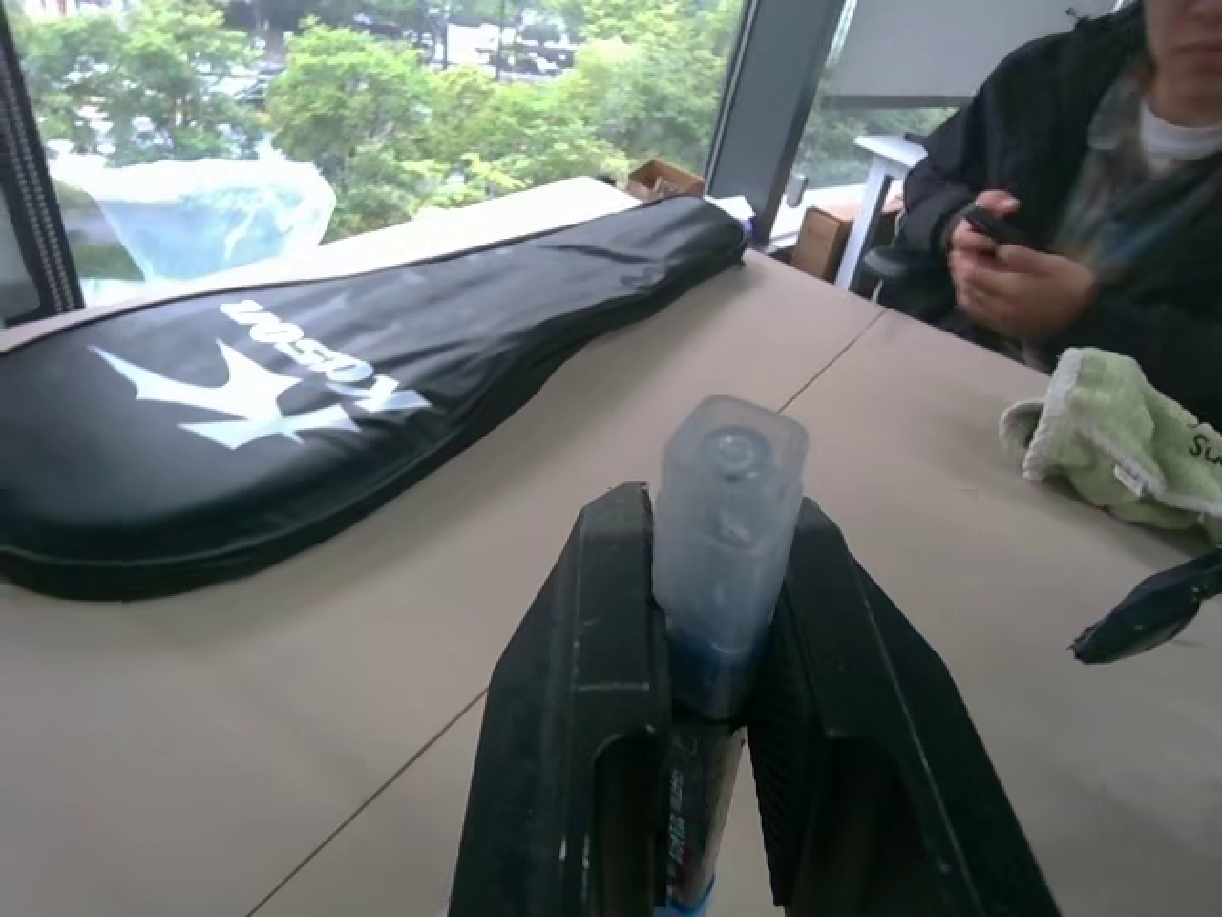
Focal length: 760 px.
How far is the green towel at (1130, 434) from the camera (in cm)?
52.3
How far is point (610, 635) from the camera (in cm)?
6.4
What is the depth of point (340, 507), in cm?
35.1
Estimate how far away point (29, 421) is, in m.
0.337
